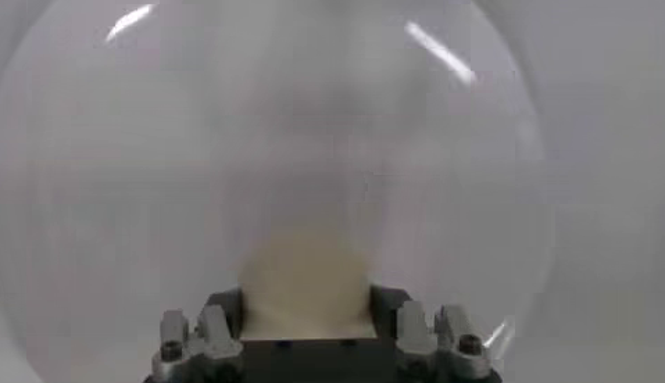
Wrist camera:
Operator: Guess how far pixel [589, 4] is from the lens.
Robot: 33.1 centimeters
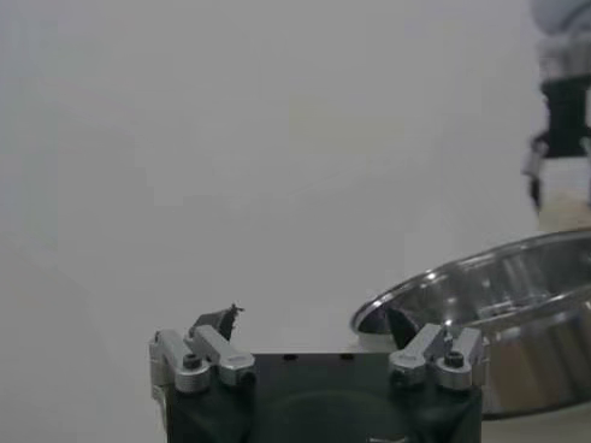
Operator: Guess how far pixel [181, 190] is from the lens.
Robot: 71.4 centimeters
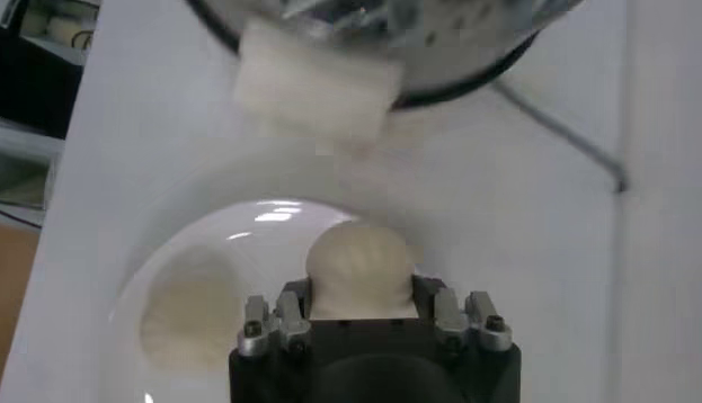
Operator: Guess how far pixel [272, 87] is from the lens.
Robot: 19.7 centimeters
